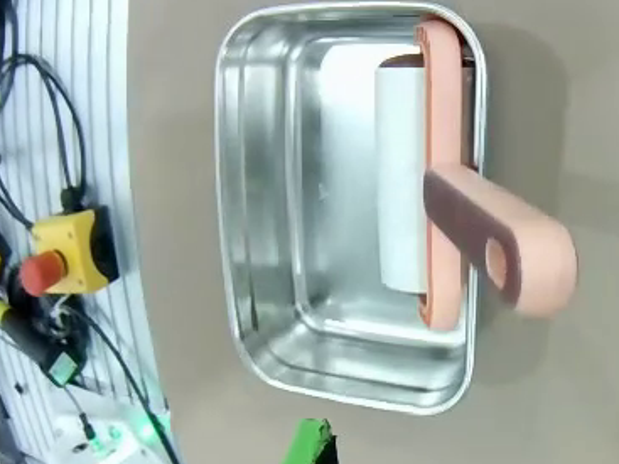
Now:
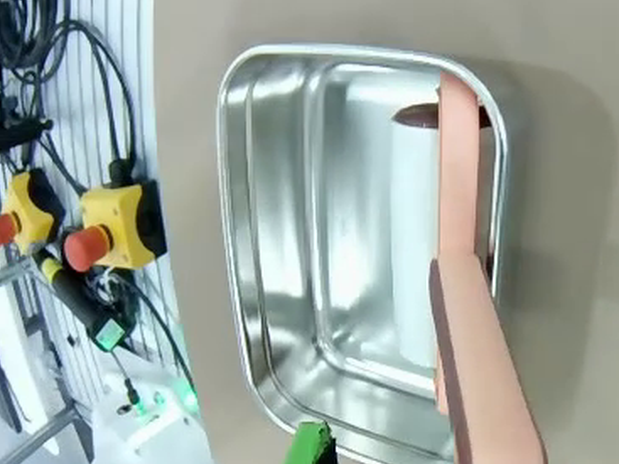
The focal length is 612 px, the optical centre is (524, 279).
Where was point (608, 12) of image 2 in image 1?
out of view
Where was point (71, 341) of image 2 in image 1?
[19, 389]
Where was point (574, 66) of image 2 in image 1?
[525, 25]
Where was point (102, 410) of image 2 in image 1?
[56, 453]
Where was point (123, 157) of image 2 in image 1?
[74, 185]
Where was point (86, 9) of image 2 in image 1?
[35, 43]
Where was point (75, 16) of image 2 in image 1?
[23, 50]
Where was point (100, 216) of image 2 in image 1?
[54, 241]
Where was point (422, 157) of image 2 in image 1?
[409, 94]
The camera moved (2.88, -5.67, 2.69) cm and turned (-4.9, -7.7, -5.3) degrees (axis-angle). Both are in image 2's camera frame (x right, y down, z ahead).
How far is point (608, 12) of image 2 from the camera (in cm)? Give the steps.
Match in image 1: out of view, so can't triangulate
Depth by eye ≈ 21.7 cm
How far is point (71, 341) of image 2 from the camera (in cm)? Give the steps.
Match in image 1: (19, 389)
Lens distortion: too large to triangulate
Depth by eye ≈ 72.0 cm
